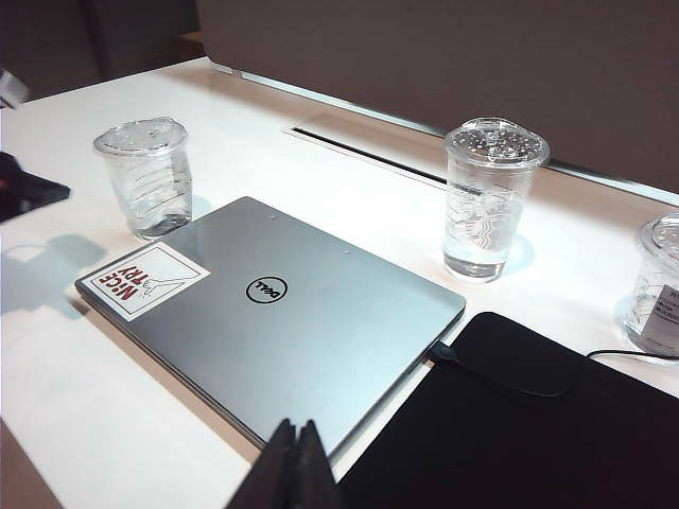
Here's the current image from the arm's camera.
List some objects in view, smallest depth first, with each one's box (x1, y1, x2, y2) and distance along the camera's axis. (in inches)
1. black desk mat: [340, 313, 679, 509], 14.1 in
2. clear plastic cup: [624, 213, 679, 355], 16.1 in
3. black cable: [428, 340, 570, 398], 16.5 in
4. clear plastic cup: [443, 118, 550, 282], 16.8 in
5. silver laptop: [75, 197, 465, 454], 17.6 in
6. clear plastic cup: [93, 118, 192, 240], 20.7 in

